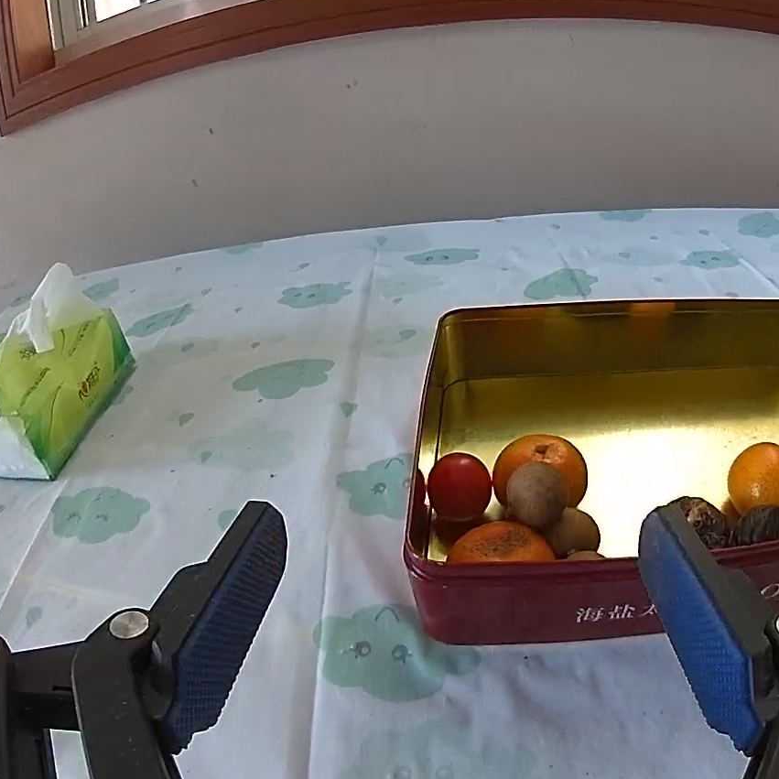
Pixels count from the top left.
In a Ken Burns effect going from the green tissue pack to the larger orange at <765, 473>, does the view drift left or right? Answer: right
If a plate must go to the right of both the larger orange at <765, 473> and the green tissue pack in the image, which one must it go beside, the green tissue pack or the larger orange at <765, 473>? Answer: the larger orange
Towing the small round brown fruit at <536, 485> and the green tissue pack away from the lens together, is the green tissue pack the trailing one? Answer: no
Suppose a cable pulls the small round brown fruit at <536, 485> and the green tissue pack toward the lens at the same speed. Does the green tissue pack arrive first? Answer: no
